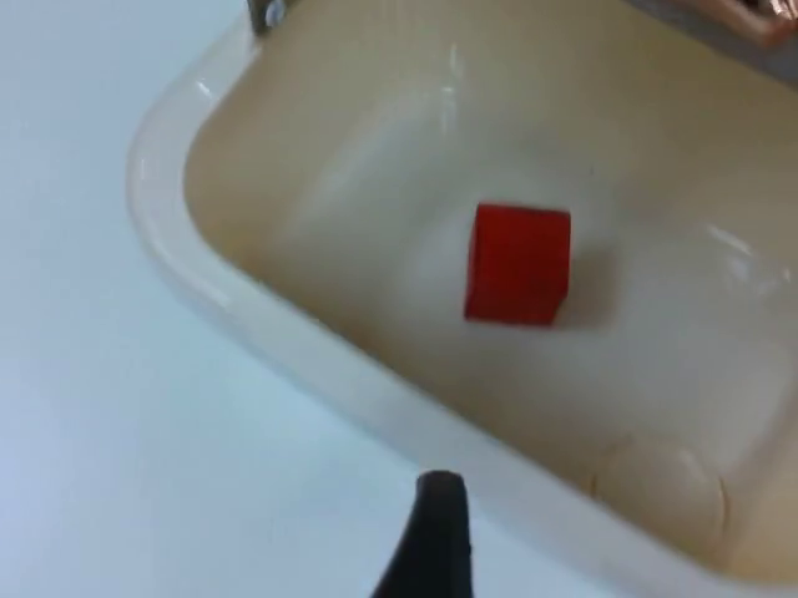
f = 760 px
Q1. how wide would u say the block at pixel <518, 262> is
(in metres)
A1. 0.052 metres.

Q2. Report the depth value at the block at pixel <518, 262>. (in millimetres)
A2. 387 millimetres.

